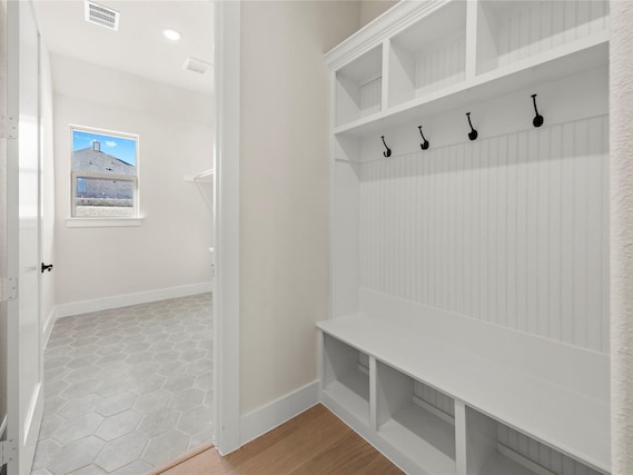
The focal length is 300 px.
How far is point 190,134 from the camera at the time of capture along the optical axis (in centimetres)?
424

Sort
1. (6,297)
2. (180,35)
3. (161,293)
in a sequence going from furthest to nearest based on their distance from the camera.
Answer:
1. (161,293)
2. (180,35)
3. (6,297)

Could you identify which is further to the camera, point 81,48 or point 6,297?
point 81,48

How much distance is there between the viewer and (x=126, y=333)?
2958 millimetres

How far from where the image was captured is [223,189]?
150cm

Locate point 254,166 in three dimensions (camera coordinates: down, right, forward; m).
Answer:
(-0.38, -0.34, 1.62)

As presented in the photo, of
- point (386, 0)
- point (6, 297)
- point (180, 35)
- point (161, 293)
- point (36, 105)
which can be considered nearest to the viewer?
point (6, 297)

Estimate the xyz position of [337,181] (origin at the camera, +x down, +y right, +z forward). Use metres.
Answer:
(-0.36, 0.13, 1.98)

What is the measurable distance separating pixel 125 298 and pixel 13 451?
290 cm

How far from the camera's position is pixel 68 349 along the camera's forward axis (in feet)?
8.47

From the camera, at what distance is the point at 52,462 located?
56.9 inches

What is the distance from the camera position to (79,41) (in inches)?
115

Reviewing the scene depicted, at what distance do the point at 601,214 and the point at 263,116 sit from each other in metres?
1.55

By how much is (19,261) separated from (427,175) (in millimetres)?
1919

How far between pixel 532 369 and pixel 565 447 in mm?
393

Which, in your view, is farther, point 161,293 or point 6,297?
point 161,293

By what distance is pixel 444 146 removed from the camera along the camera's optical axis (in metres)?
1.61

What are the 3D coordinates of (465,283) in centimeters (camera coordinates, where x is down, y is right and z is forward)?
(23, 75, 155)

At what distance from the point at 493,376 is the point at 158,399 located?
1.94 m

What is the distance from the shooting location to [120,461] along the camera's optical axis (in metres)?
1.47

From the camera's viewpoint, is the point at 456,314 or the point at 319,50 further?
the point at 319,50

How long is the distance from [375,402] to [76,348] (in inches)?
104

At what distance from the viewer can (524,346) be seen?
134 cm
